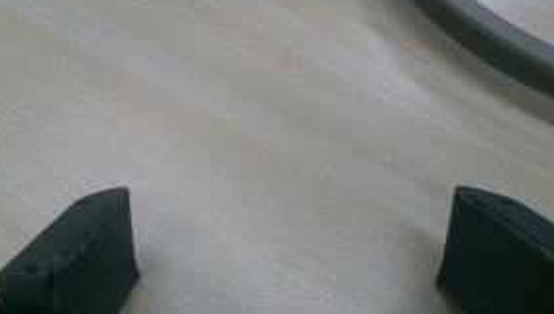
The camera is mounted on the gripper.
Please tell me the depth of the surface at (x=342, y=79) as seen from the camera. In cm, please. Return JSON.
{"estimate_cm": 14.2}

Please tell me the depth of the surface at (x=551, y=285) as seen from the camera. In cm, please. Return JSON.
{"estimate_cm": 6.7}

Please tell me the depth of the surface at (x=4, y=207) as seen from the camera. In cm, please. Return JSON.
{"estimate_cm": 11.0}

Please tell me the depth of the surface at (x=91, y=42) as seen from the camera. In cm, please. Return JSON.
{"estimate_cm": 14.5}

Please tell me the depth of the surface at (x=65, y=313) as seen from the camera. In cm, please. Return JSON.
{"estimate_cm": 6.1}

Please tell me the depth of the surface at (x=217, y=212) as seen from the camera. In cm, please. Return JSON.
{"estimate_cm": 11.4}

